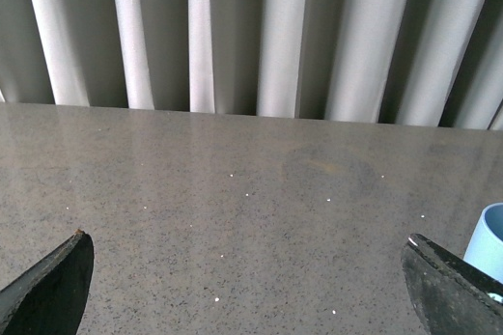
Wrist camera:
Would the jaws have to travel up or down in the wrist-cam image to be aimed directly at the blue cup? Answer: down
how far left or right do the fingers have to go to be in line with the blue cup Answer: 0.223 m to the right
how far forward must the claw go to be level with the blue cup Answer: 0.156 m
